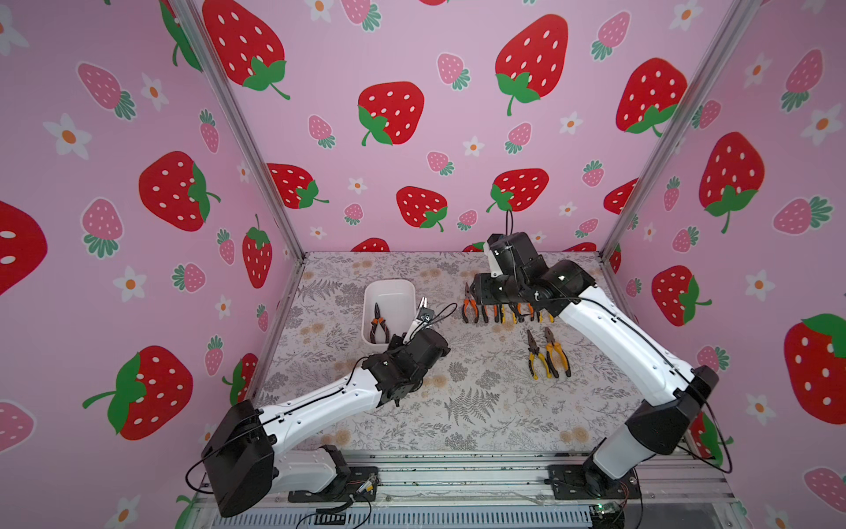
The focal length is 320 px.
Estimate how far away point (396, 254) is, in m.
1.237
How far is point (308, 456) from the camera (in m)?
0.590
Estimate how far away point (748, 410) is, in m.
0.696
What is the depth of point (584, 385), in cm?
91.3
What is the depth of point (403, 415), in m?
0.858
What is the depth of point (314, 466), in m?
0.585
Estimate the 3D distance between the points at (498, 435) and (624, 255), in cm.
79.8
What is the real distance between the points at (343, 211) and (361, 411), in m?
0.779
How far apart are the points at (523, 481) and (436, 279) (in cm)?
66.3
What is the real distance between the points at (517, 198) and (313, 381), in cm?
86.5
